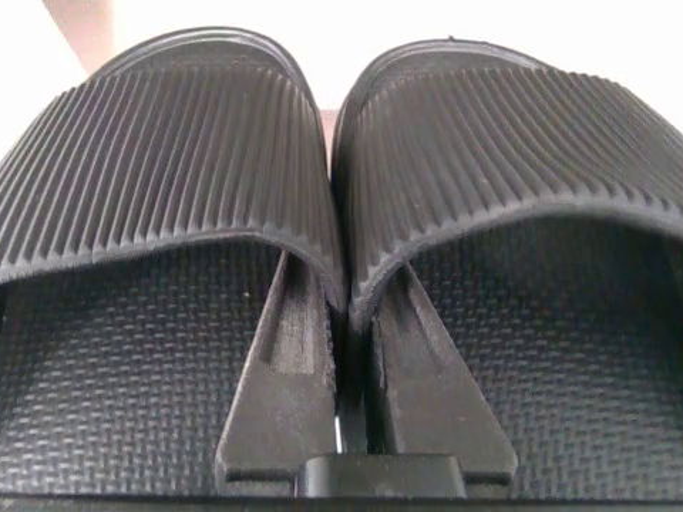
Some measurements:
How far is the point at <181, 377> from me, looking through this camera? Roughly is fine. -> around 10 cm
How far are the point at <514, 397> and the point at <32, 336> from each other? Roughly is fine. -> around 11 cm
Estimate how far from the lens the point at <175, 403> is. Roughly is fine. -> around 10 cm
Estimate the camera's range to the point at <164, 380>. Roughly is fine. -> around 10 cm
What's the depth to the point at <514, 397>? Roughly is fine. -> around 11 cm
